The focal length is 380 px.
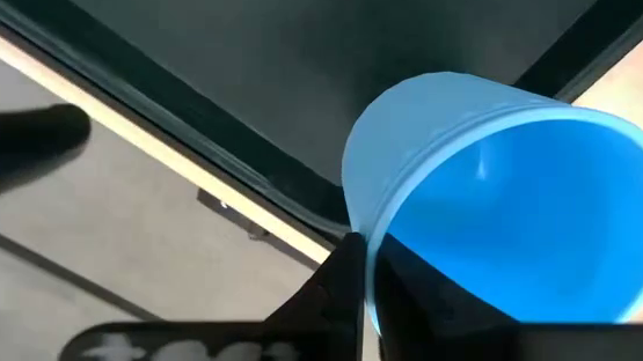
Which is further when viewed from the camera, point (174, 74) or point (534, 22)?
point (174, 74)

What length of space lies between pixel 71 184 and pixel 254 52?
1.43 m

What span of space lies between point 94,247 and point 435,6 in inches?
64.72

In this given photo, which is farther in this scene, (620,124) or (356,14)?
(356,14)

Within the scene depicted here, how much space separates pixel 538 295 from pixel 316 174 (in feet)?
0.43

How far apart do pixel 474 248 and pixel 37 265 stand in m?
1.89

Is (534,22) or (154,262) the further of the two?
(154,262)

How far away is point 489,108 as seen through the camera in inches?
3.56

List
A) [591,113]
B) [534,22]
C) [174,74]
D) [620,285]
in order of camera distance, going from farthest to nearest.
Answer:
[174,74] > [534,22] > [620,285] > [591,113]

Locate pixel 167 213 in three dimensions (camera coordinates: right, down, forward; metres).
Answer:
(-0.553, 0.119, 1.369)

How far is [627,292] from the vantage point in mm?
109

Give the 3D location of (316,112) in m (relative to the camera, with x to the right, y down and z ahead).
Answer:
(-0.002, -0.037, 0.209)

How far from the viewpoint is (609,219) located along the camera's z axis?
0.12 metres

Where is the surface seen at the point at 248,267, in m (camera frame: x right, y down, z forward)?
(-0.280, 0.338, 1.454)

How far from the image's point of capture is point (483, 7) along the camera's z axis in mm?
175

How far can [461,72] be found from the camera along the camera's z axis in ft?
0.62

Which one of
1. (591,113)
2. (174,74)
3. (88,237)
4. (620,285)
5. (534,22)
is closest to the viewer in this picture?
(591,113)

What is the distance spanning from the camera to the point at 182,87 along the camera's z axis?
0.20 metres

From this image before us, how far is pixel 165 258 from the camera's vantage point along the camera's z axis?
1.47m

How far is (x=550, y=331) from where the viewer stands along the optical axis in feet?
0.11

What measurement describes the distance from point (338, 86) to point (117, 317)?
185.2cm

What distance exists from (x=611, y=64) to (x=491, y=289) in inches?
4.54

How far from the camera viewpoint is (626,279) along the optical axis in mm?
110
